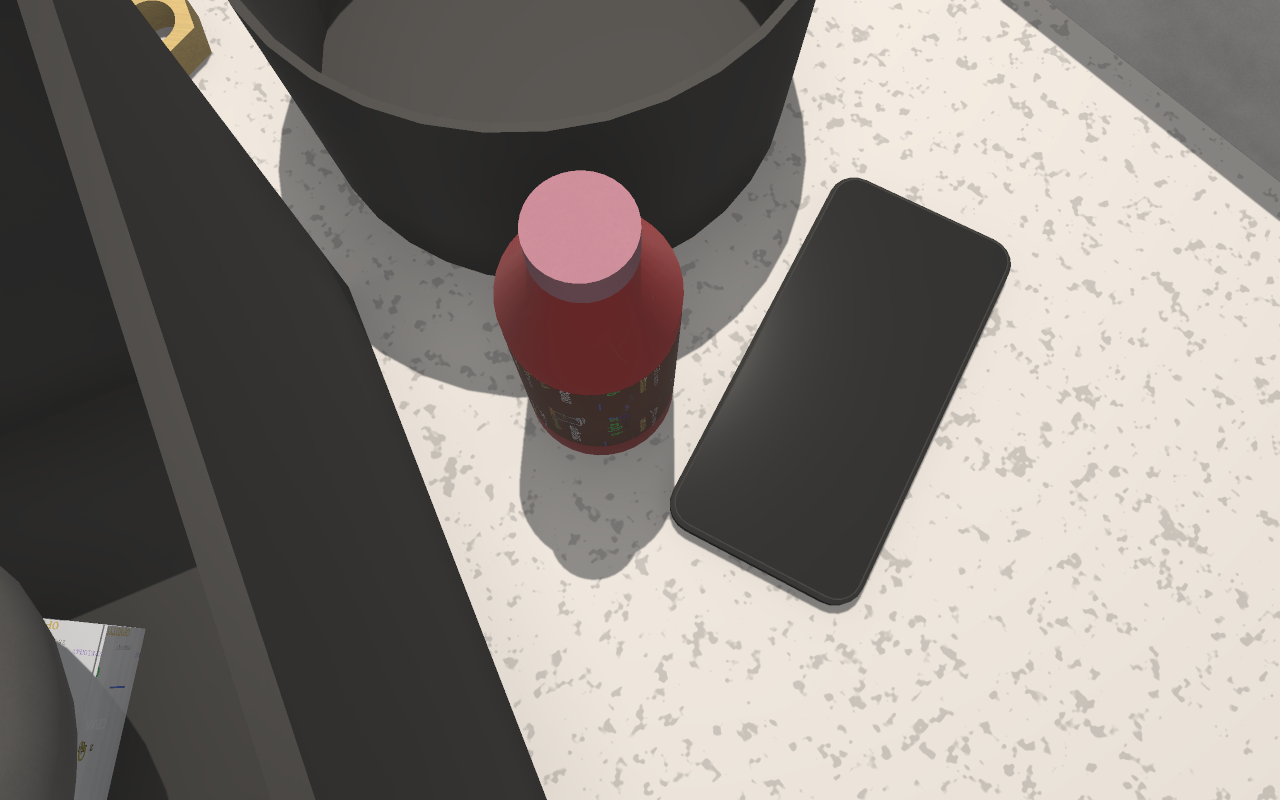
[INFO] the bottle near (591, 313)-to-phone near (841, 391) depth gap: 10.9 cm
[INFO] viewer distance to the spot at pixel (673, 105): 28.2 cm
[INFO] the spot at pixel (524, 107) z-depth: 40.2 cm
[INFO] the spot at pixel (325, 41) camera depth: 41.0 cm
